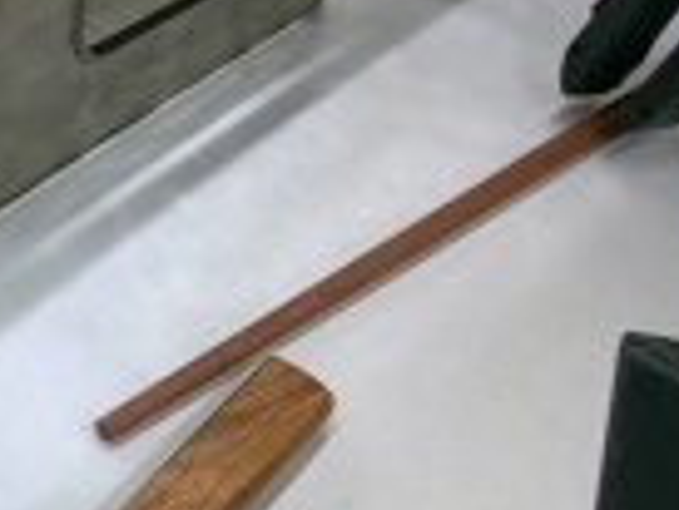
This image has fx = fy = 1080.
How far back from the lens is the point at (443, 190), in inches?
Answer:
About 10.8 in.
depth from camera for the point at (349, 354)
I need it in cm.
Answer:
About 22.8 cm.
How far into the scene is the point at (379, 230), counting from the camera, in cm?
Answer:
About 25.6 cm.
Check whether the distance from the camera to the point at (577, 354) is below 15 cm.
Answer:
No.
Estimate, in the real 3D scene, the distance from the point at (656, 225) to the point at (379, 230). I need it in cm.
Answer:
About 7.6 cm.
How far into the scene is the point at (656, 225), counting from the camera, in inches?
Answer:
About 11.4 in.
